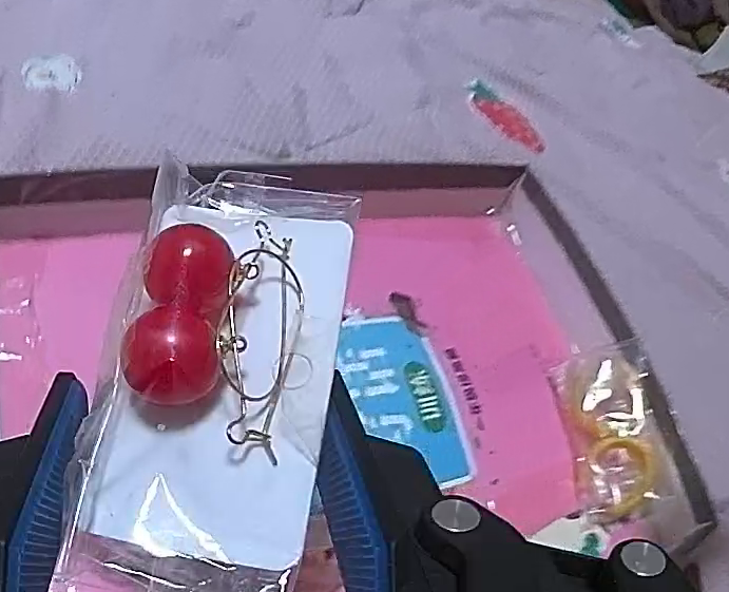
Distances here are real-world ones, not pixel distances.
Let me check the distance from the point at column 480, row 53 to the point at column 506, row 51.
Straight line: 3.8 cm.
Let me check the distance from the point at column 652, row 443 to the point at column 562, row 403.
Straight line: 5.3 cm.
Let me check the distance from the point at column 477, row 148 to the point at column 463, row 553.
Straight line: 36.8 cm.
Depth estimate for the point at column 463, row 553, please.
Estimated at 7.8 cm.
